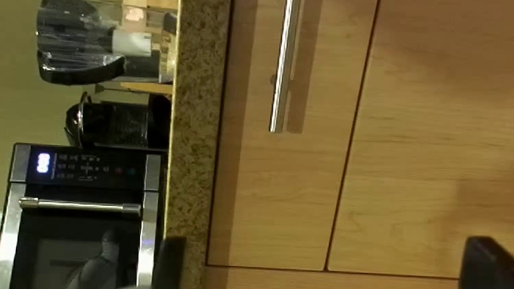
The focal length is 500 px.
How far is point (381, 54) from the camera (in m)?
0.444
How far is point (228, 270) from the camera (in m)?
0.508
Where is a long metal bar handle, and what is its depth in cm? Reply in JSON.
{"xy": [293, 29], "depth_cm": 40.3}
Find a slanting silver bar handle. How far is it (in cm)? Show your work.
Pixel: (29, 203)
Opposite edges: (19, 202), (141, 209)
Apparent size = √((141 − 19)² + (209 − 202)²) = 122 px
Actual size ≈ 21.0 cm
Distance from the camera = focal length × actual size / apparent size = 500 × 21.0 / 122 = 86.1 cm
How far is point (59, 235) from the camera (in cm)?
89.3
